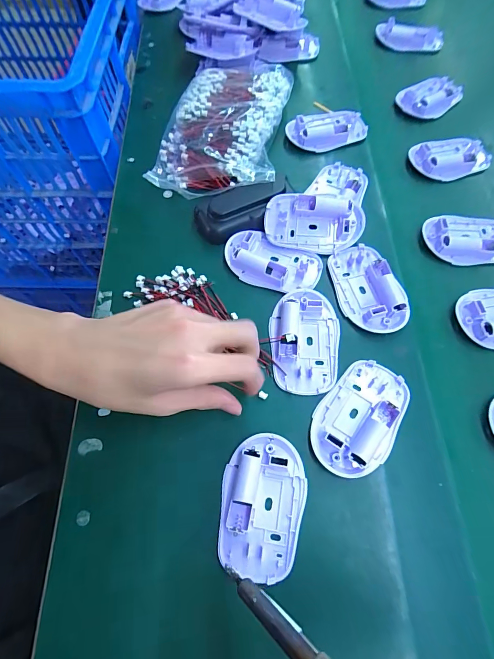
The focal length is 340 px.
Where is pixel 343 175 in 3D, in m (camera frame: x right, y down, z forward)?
(0.108, -0.173, 0.381)

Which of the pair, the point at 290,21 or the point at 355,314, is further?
the point at 290,21

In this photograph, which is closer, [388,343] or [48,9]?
[388,343]

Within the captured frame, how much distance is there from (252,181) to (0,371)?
1.130 feet

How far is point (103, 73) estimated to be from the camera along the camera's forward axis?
429 millimetres

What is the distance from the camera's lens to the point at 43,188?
48.3cm

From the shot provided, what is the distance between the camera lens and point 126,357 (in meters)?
0.219

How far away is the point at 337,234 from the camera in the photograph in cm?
33.9

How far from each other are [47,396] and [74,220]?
30.9 cm

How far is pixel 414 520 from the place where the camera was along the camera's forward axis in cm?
25.1

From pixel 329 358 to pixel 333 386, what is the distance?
0.084ft

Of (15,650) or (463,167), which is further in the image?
(463,167)

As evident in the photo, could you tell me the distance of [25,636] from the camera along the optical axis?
0.939 feet

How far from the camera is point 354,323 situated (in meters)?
0.312

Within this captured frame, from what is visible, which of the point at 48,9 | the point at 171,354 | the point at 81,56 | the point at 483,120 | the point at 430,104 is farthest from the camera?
the point at 483,120

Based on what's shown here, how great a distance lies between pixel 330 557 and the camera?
9.59 inches

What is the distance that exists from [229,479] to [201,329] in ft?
0.409

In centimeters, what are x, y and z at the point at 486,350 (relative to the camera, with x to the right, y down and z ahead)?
(21.7, 1.9, 30.8)

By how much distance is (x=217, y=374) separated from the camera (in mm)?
225

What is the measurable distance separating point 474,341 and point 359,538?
19.8cm

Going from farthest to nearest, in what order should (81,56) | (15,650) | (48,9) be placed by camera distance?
(48,9) → (81,56) → (15,650)

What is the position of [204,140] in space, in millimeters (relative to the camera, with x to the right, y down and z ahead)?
(-45, -200, 362)

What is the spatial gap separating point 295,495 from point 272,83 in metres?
0.438
